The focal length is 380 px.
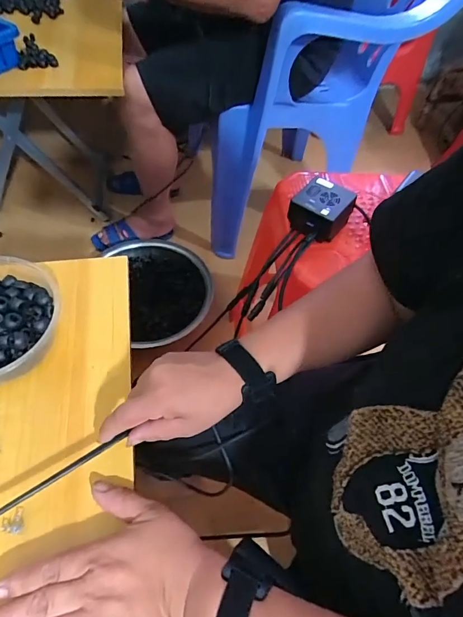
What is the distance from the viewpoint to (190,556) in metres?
0.294

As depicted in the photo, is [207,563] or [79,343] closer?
[207,563]

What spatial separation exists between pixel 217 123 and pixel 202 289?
0.376 m

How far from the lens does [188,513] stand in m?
0.727

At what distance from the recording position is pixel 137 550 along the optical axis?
0.960ft

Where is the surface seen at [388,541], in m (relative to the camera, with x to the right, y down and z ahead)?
(0.102, 0.150, 0.248)

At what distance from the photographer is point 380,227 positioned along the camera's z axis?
47.0 centimetres

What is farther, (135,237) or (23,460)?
(135,237)

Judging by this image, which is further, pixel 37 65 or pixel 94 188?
pixel 94 188

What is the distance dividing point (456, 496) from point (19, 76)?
0.808 m

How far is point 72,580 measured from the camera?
0.928 ft

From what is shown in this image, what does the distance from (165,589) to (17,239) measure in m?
1.002

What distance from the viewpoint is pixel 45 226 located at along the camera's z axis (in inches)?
45.08

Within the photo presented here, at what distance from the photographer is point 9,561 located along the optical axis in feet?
1.002

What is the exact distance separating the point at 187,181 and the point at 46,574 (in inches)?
39.24

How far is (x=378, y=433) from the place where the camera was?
0.280m

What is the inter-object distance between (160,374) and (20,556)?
0.599 feet

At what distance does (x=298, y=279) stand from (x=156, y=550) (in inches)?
14.17

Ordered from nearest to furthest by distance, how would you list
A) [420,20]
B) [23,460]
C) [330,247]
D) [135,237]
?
[23,460]
[330,247]
[420,20]
[135,237]

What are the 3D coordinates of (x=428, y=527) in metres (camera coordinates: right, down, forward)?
(0.126, 0.141, 0.247)

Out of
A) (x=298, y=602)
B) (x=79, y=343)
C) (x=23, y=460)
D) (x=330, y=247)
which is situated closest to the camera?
(x=298, y=602)

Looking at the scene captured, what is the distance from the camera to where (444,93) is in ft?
4.262

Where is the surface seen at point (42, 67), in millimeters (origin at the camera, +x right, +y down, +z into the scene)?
(-329, -419, 669)
